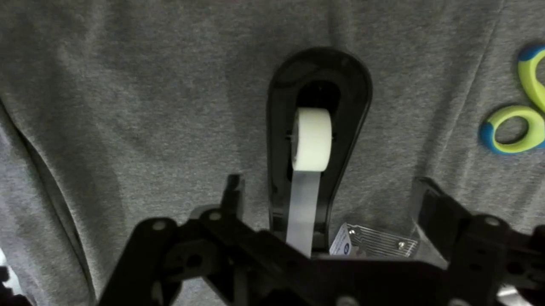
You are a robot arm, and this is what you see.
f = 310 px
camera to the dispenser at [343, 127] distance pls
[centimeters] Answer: 19.7
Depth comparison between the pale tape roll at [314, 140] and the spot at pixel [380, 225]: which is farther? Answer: spot at pixel [380, 225]
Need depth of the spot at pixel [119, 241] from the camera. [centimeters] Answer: 29.4
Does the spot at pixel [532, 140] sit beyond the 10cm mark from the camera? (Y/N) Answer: Y
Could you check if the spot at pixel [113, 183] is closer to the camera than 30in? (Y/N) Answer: Y
